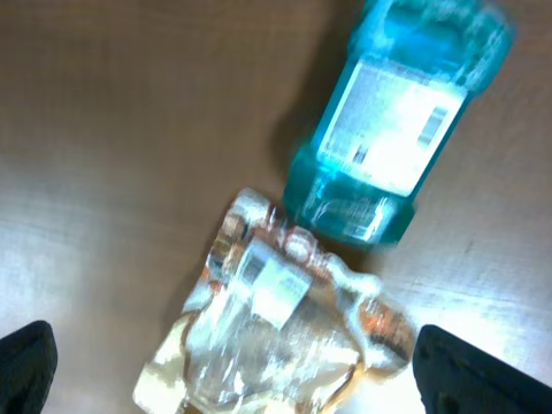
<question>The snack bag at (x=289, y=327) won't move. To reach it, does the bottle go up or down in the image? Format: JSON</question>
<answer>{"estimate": "down"}</answer>
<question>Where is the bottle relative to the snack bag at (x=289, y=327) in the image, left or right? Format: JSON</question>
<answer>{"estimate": "right"}</answer>
